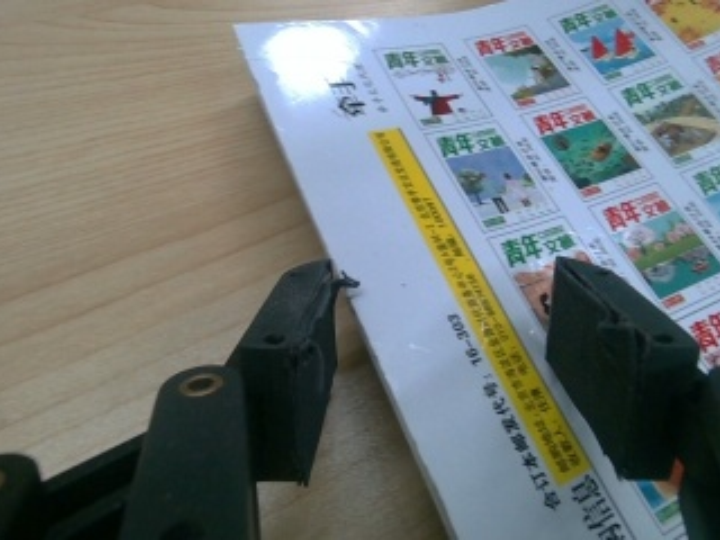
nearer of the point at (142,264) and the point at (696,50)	the point at (142,264)
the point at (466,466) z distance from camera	81 millimeters
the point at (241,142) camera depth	154 millimeters
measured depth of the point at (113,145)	149 millimeters
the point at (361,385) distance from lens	119 millimeters
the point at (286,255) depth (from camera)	135 millimeters
